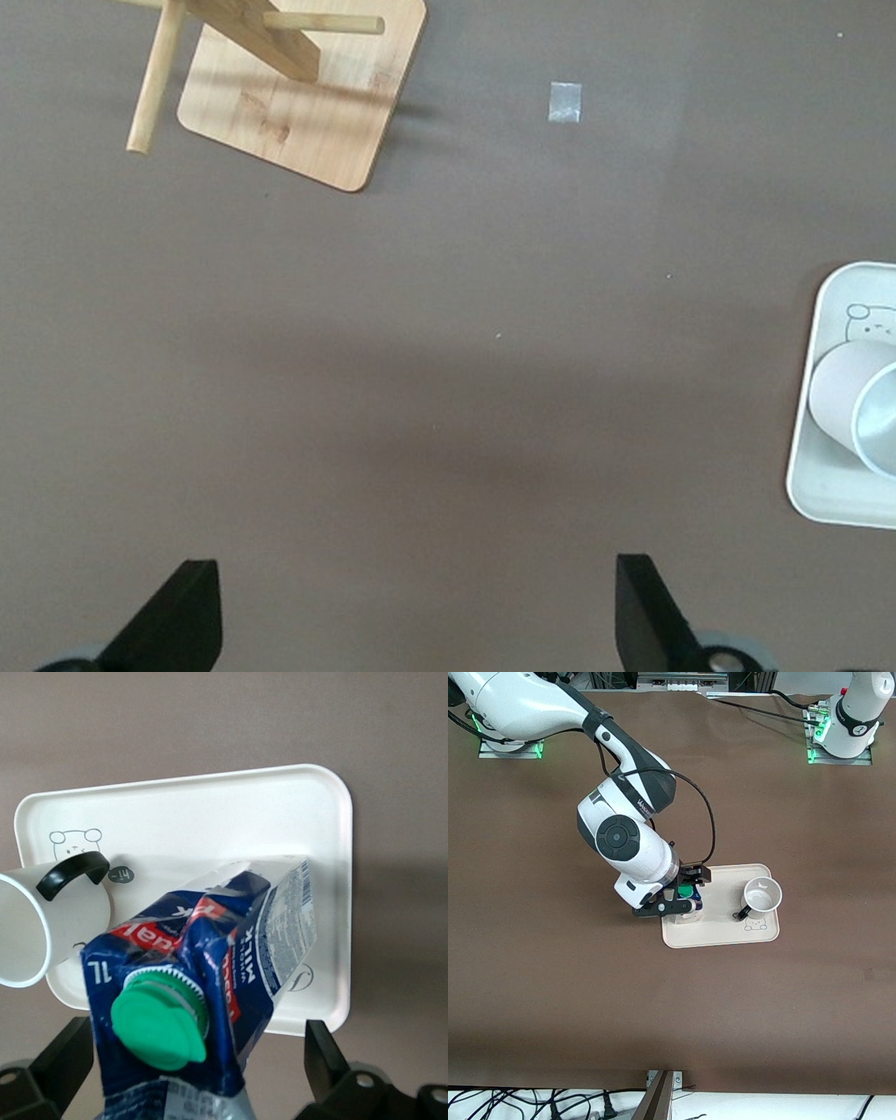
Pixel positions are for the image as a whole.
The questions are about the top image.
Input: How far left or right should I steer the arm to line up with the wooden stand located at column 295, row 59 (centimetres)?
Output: 10.9 cm left
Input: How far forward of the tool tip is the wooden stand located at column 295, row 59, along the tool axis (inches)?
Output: approx. 12.7 in
